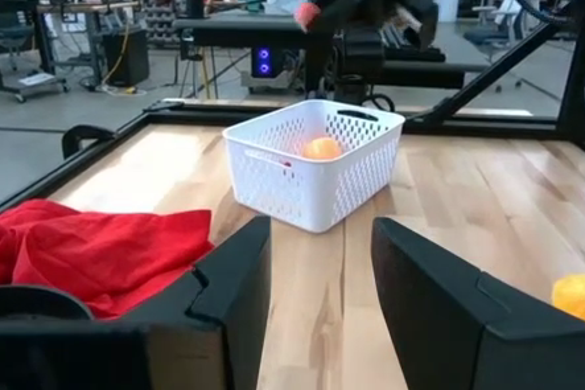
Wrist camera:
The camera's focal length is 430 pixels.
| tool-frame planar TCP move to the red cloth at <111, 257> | left 160 mm; down 149 mm |
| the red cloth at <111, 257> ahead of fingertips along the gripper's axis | 220 mm |
